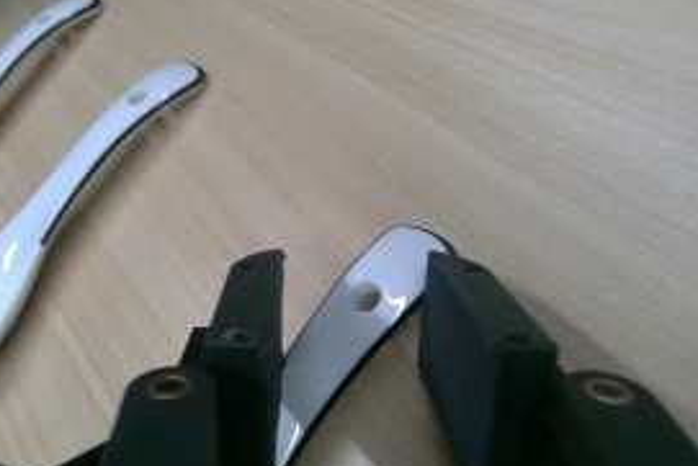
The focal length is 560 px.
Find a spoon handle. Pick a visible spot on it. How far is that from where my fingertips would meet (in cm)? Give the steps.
Where the fingertips would meet: pixel (342, 287), depth ≈ 11.2 cm
Spoon handle: pixel (179, 78), depth ≈ 16.7 cm
Ahead = object depth - fingertip depth = 16.7 - 11.2 = 5.5 cm
Right of the fingertips ≈ -4.4 cm
Down from the fingertips ≈ -5.9 cm
Straight-line distance = √(ahead² + right² + down²) = √(5.5² + (-4.4)² + (-5.9)²) = 9.2 cm
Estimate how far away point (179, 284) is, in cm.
14.5
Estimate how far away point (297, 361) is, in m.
0.117
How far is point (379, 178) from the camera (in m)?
0.131
